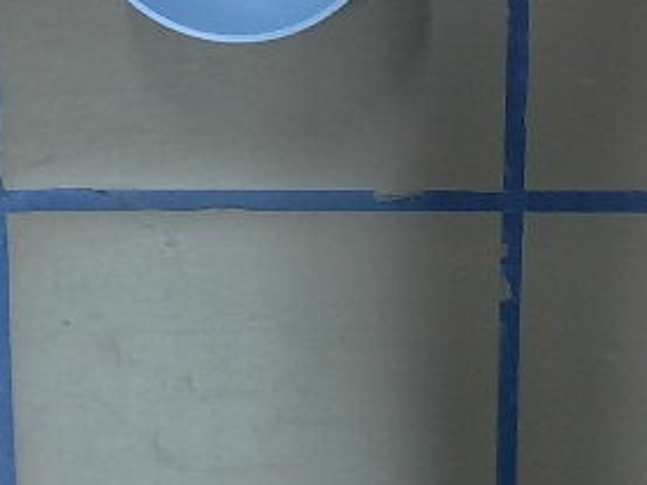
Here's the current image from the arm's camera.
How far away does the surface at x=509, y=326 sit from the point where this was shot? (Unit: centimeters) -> The camera is 51.1 cm from the surface at x=509, y=326.
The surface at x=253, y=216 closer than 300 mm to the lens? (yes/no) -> No
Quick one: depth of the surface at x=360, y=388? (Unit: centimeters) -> Maybe 51.4 cm.
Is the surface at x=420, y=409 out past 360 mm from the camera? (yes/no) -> Yes
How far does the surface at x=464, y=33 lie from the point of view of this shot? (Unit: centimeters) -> About 49.5 cm.
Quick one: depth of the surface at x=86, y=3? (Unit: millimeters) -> Estimated at 490 mm.
